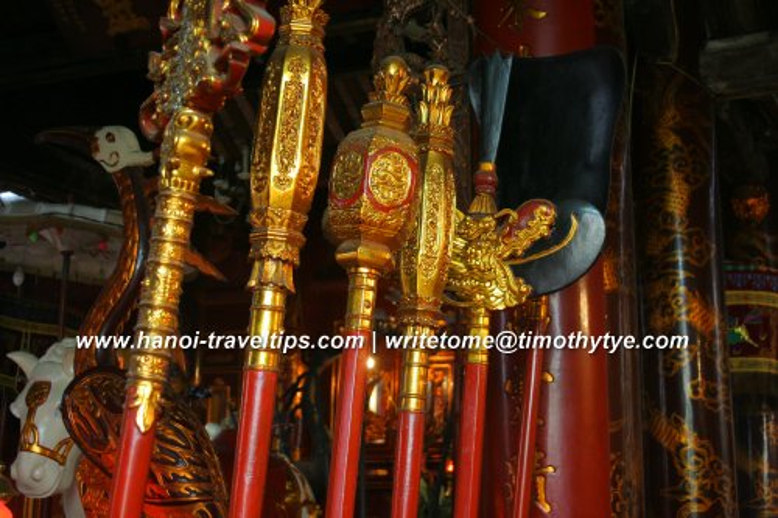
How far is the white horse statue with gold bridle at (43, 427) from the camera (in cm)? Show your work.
Opposite edges: (48, 348), (51, 496)
True size ≈ 29.2 cm
Apparent size = √((51 - 48)² + (496 - 348)²) = 148 px
Focal length ≈ 990 px
Depth = focal length × true size / apparent size = 990 × 29.2 / 148 = 195.3 cm
